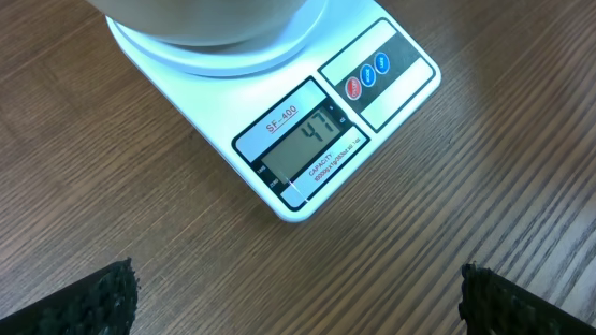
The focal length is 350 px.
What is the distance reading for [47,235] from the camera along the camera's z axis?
199 millimetres

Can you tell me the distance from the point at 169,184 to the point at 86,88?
0.085 meters

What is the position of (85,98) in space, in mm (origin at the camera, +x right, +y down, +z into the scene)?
(-136, -44, 223)

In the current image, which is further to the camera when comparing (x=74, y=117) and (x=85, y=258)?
(x=74, y=117)

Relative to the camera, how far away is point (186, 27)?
158 mm

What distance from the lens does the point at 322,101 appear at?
21.7 cm

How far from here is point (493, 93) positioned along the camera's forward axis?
25.8 centimetres

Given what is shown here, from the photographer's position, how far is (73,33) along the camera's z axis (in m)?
0.235

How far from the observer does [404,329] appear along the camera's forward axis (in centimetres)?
20.4

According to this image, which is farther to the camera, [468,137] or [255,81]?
[468,137]

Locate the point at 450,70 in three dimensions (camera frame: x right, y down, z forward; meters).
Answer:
(0.116, -0.074, 0.260)

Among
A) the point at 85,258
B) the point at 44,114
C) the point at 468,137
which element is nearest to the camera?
the point at 85,258

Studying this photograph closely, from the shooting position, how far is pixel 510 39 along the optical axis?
10.82 inches

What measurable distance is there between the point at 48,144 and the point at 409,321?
24.2 cm

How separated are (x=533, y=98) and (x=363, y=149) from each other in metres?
0.153

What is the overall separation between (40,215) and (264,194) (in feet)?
0.423

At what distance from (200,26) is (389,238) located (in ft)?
0.528

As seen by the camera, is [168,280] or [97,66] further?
[97,66]

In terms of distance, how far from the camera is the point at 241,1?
144 mm

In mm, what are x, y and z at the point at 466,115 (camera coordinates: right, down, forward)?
(123, -38, 250)

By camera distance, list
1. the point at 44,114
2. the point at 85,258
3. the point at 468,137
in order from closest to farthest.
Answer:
the point at 85,258
the point at 44,114
the point at 468,137

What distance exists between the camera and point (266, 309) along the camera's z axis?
0.655 feet

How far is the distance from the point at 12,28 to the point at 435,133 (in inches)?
11.63
